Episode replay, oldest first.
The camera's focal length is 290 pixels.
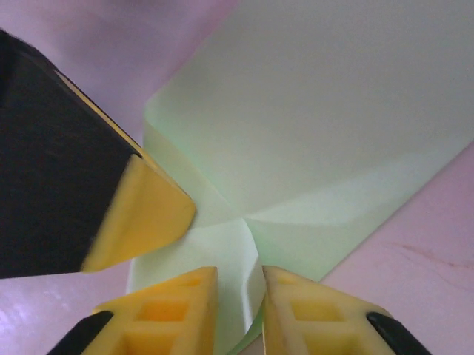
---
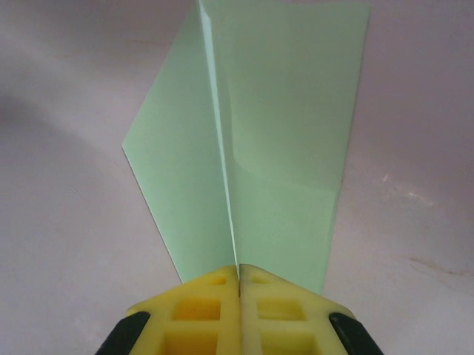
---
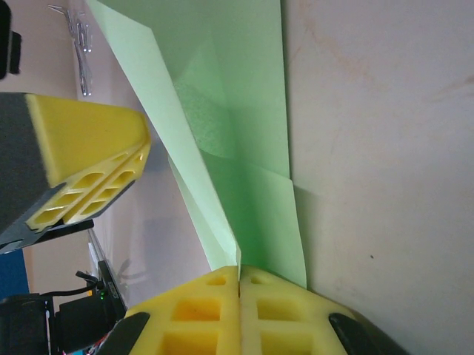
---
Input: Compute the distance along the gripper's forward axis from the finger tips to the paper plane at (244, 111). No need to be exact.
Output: 0.02 m.
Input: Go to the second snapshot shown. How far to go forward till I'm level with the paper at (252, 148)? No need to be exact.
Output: 0.05 m.
